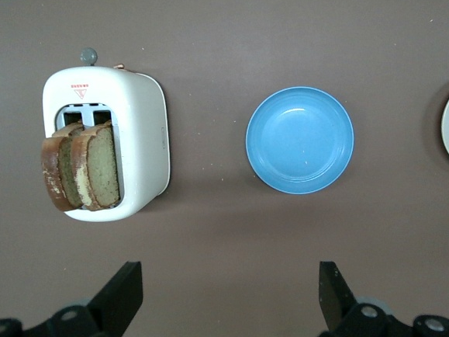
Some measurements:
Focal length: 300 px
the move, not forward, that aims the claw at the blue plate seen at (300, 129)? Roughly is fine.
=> 0.10 meters right / 0.07 meters up
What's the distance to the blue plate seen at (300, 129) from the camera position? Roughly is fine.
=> 0.56 meters
